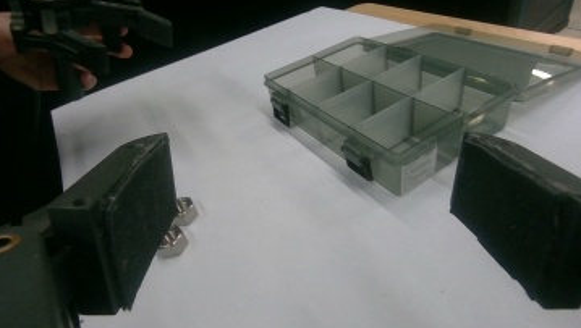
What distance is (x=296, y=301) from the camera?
0.21m

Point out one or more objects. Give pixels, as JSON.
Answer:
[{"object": "nuts", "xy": [177, 220]}]

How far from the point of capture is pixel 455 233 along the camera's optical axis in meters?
0.22

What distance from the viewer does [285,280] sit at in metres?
0.22

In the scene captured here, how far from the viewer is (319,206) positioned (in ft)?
0.87

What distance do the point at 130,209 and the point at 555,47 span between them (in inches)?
17.43

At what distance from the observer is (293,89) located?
13.29 inches

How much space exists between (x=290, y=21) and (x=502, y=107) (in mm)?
483

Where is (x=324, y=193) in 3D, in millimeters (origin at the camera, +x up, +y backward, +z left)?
(-23, -276, -27)

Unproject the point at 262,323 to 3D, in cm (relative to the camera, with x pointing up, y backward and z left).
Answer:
(-9.2, -20.0, 1.6)

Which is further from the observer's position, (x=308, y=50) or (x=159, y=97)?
(x=308, y=50)

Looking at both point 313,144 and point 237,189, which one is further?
point 313,144

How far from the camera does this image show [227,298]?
0.717ft

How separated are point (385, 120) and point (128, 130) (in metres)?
0.31

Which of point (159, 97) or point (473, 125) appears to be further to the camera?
point (159, 97)

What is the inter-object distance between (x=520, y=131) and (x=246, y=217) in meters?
0.23

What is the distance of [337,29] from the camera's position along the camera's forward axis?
22.49 inches

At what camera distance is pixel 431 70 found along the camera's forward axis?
33.8 centimetres
